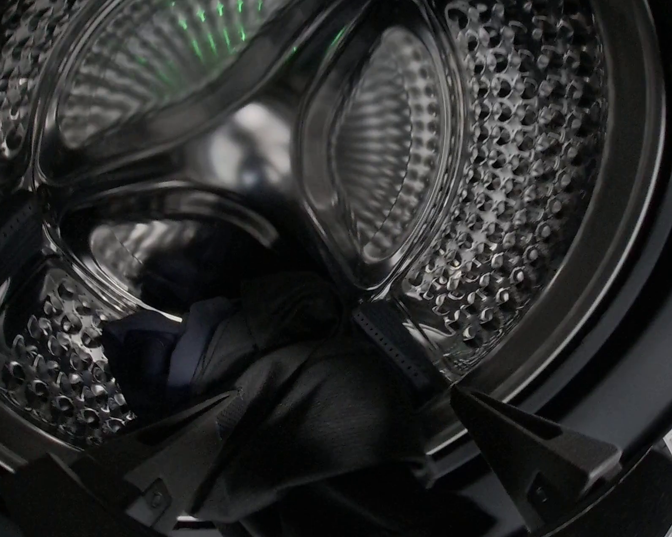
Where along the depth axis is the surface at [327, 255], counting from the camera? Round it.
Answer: 10 in
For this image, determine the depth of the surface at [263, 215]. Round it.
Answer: 8 in
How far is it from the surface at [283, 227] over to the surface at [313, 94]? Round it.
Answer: 5 in
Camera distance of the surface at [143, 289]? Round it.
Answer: 9 in
